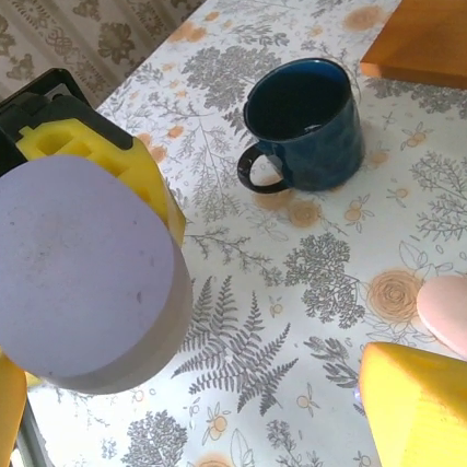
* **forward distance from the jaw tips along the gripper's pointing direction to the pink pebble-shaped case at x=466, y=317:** 14 cm.
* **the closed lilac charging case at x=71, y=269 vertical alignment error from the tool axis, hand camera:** Up by 2 cm.
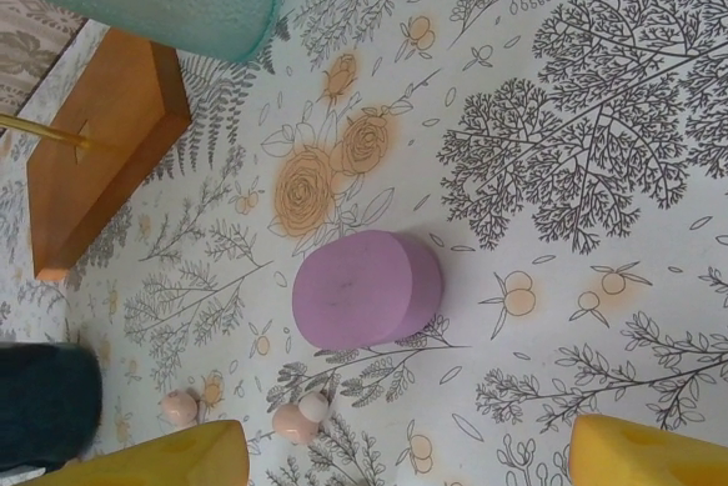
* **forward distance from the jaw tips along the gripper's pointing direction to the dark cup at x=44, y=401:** 17 cm.
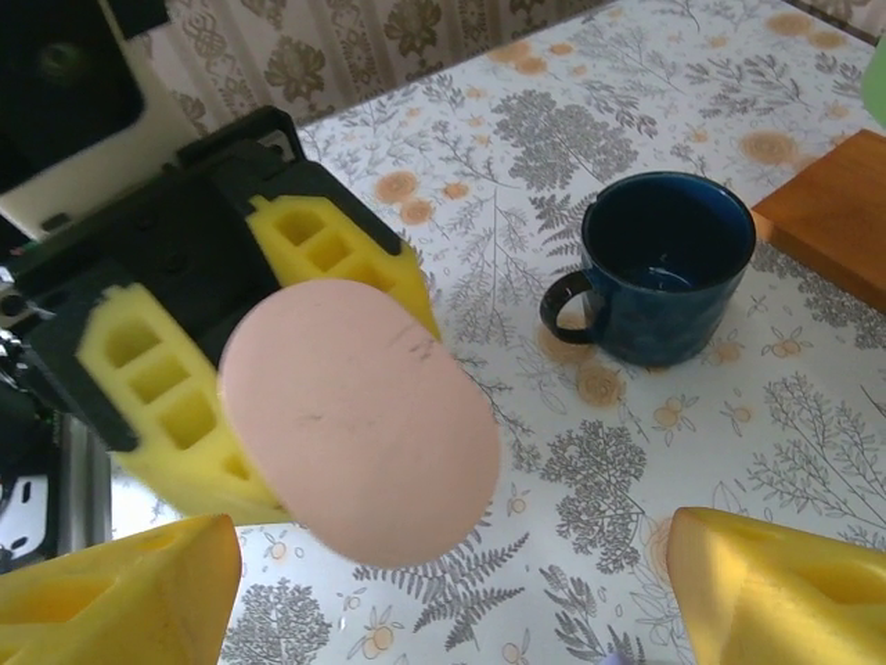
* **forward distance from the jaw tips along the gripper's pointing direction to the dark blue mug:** 27 cm.
